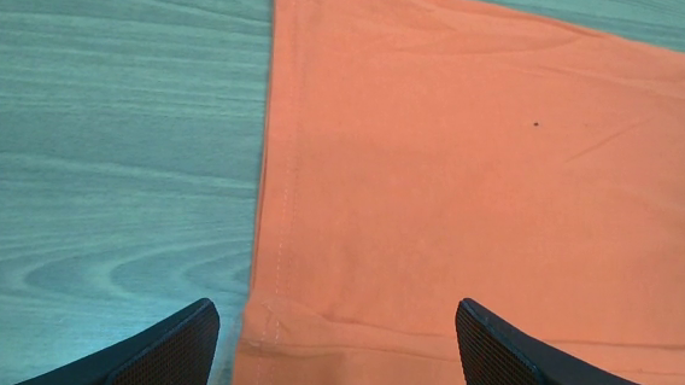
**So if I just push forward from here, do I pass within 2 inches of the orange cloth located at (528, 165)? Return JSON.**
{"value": false}

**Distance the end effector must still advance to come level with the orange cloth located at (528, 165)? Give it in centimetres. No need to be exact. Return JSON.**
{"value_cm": 15}

